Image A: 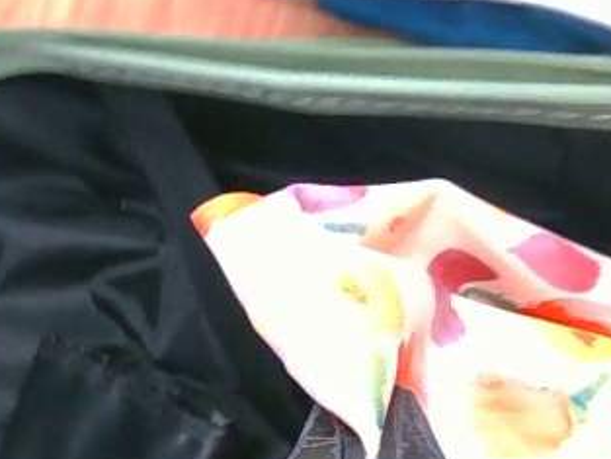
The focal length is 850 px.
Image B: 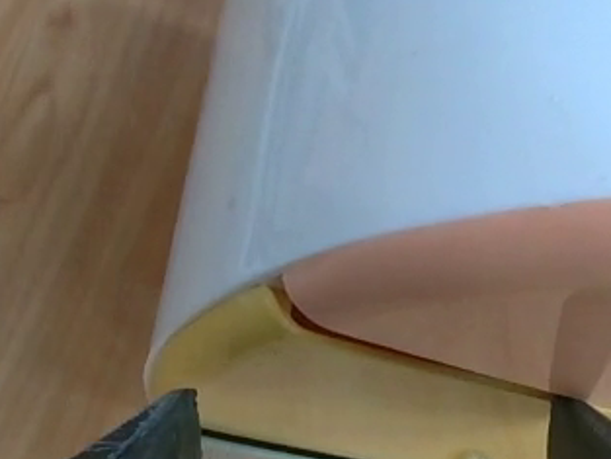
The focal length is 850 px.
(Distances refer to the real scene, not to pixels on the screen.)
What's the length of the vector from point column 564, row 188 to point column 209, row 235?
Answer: 5.8 cm
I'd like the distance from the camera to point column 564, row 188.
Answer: 9.1 cm
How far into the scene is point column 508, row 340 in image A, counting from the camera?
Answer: 17.3 cm
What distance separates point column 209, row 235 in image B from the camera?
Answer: 12.9 cm
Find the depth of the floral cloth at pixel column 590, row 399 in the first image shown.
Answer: 16.7 cm
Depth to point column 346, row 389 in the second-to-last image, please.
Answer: 12.1 cm
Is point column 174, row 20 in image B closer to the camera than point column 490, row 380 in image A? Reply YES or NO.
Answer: NO
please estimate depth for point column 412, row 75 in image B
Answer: 10.7 cm
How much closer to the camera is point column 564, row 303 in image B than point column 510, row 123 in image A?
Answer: 13.4 cm
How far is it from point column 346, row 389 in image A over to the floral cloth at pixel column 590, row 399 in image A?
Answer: 7.0 cm
